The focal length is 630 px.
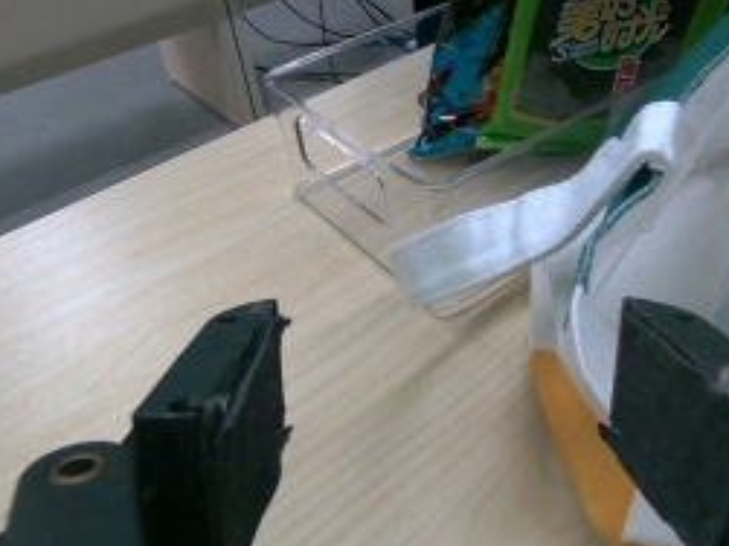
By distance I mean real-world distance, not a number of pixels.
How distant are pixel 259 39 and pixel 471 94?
2.04 m

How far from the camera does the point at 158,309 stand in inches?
13.42

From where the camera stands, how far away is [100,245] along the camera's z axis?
390 mm

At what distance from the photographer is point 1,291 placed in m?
0.37

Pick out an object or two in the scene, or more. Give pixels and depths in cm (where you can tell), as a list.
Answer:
- green snack bag (599, 27): 32.6 cm
- clear plastic tray (347, 155)

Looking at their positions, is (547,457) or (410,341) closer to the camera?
(547,457)

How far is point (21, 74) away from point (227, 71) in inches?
19.86

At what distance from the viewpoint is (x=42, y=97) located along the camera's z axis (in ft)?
7.04

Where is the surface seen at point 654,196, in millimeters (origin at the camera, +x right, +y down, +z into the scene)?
(75, -20, 159)

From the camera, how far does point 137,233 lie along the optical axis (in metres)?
0.39

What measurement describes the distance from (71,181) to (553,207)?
1763 mm

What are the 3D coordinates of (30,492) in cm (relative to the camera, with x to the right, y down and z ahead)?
(-3.3, 2.1, 6.2)

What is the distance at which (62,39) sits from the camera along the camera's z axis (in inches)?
55.14

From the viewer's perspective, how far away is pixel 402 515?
0.781 ft

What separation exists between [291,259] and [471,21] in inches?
6.48

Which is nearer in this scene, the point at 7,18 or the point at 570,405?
the point at 570,405

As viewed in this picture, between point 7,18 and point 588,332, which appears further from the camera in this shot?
point 7,18

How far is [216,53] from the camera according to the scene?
5.649 ft
